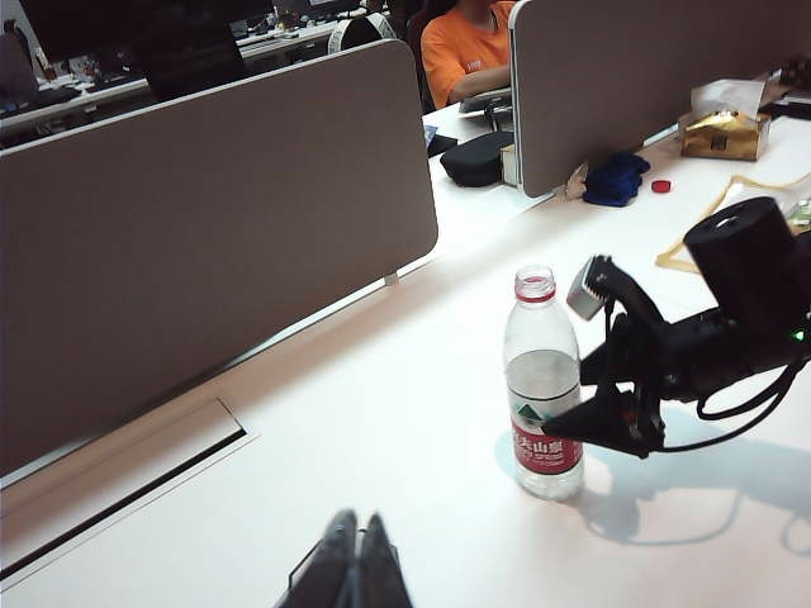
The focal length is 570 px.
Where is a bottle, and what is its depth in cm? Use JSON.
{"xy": [541, 357], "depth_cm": 44.8}
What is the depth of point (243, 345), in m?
0.788
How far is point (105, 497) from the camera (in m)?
0.633
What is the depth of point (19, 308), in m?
0.607
